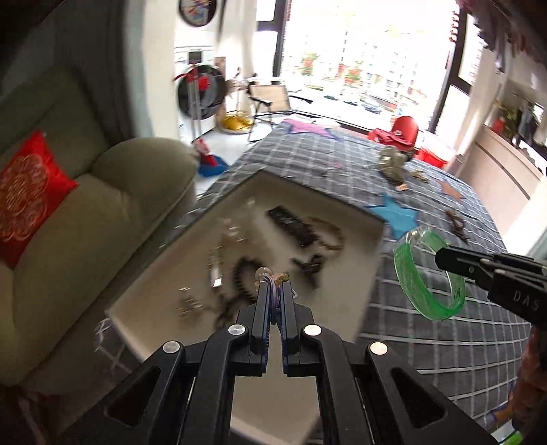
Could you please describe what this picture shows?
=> A robot gripper reaches over a light-coloured tray of small accessories on a checked cloth, with a sofa to the left and a bright window behind.
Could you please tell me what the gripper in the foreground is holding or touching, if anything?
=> It seems to be holding a small, thin bundle between its fingertips.
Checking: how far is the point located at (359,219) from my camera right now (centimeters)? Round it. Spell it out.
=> Twenty-eight centimetres.
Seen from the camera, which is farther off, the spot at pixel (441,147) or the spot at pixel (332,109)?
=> The spot at pixel (332,109).
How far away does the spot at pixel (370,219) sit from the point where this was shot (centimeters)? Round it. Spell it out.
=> Twenty-eight centimetres.
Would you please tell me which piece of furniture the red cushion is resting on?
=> On the greyish-green sofa.
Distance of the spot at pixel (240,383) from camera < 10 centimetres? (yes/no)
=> No.
